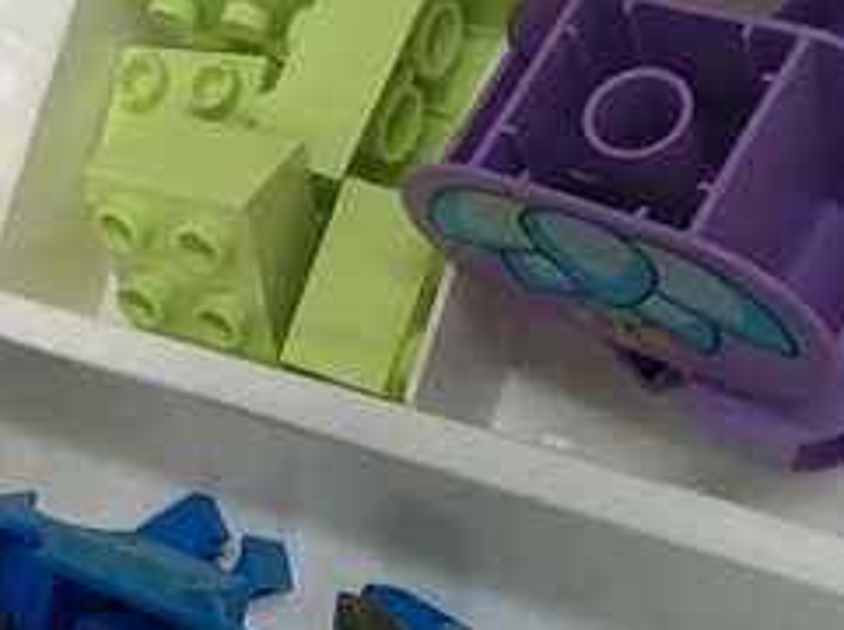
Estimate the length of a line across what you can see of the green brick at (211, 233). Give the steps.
Physical size ≈ 3.7 cm
Opposite edges: (91, 205), (313, 257)
Size in pixels = √((313 − 91)² + (257 − 205)²) = 228 px
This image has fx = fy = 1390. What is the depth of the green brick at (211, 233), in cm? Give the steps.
Depth = focal length × physical size ÷ size in pixels = 1390 × 3.7 ÷ 228 = 22.6 cm
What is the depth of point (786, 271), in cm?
18.6
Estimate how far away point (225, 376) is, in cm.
19.9
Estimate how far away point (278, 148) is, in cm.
22.1
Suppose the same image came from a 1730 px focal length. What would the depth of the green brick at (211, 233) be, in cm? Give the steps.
Depth = focal length × physical size ÷ size in pixels = 1730 × 3.7 ÷ 228 = 28.1 cm
